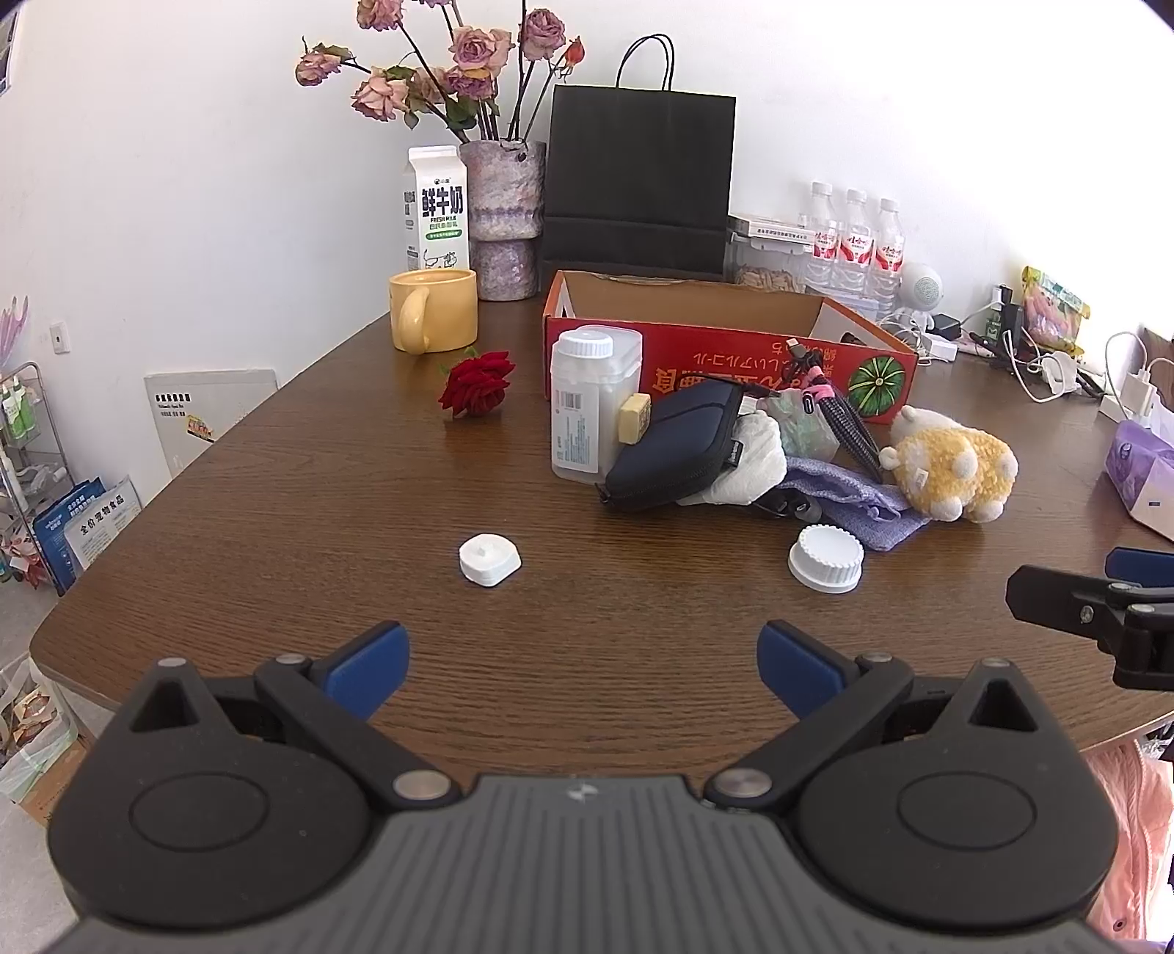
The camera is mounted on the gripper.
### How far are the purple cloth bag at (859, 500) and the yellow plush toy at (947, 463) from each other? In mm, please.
71 mm

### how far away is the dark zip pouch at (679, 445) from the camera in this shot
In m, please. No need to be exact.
0.29 m

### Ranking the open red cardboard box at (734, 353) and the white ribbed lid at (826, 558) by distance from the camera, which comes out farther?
The open red cardboard box

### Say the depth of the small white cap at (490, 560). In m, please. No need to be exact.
0.26 m

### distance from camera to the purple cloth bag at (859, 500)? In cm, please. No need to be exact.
27 cm

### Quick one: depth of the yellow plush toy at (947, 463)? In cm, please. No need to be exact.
28 cm

